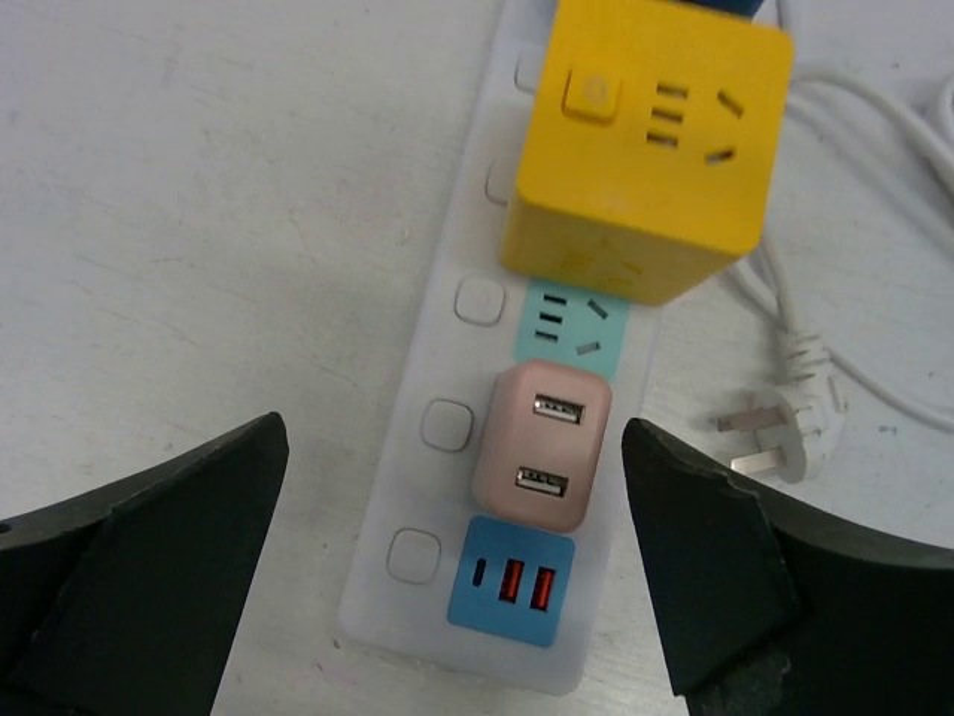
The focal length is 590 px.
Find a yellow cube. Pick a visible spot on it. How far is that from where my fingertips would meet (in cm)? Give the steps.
Where the fingertips would meet: at (452, 432), depth ≈ 14.9 cm
Yellow cube: at (644, 178), depth ≈ 13.5 cm
Forward = object depth - fingertip depth = 13.5 - 14.9 = -1.4 cm
Right of the fingertips ≈ 4.5 cm
Down from the fingertips ≈ -6.0 cm
Straight-line distance = √(forward² + right² + down²) = √((-1.4)² + 4.5² + (-6.0)²) = 7.6 cm
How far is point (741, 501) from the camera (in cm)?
9.1
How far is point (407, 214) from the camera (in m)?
0.227
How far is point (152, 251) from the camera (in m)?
0.226
